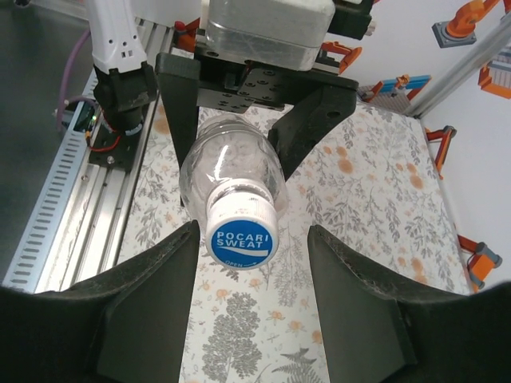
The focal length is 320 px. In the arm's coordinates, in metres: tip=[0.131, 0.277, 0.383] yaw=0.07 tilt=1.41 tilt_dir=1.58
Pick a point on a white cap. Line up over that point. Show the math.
White cap: pixel (242, 227)
Spot straight below the gripper: (253, 230)
Gap right in the picture ≈ -0.013 m
Gap up in the picture ≈ -0.010 m
Picture right, in the arm's axes = (cos(yaw), sin(yaw)) = (cos(0.07), sin(0.07)) = (0.998, 0.070)
Picture up, in the arm's axes = (-sin(yaw), cos(yaw)) = (-0.070, 0.998)
Move = gap right × picture right + gap up × picture up = -0.013 × (0.998, 0.070) + (-0.010) × (-0.070, 0.998) = (-0.012, -0.011) m
New position = tip + move = (0.131, 0.277) + (-0.012, -0.011) = (0.119, 0.266) m
Distance to move = √((-0.012)² + (-0.011)²) = 0.016 m
Lined up to begin with (within 0.02 m)? 0.016 < 0.02, so yes
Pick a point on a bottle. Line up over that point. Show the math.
Bottle: pixel (231, 209)
Spot straight below the gripper: (253, 230)
Gap right in the picture ≈ -0.017 m
Gap up in the picture ≈ -0.004 m
Picture right, in the arm's axes = (cos(yaw), sin(yaw)) = (cos(0.07), sin(0.07)) = (0.998, 0.070)
Picture up, in the arm's axes = (-sin(yaw), cos(yaw)) = (-0.070, 0.998)
Move = gap right × picture right + gap up × picture up = -0.017 × (0.998, 0.070) + (-0.004) × (-0.070, 0.998) = (-0.017, -0.005) m
New position = tip + move = (0.131, 0.277) + (-0.017, -0.005) = (0.114, 0.272) m
Distance to move = √((-0.017)² + (-0.005)²) = 0.018 m
Lined up to begin with (within 0.02 m)? 0.018 < 0.02, so yes
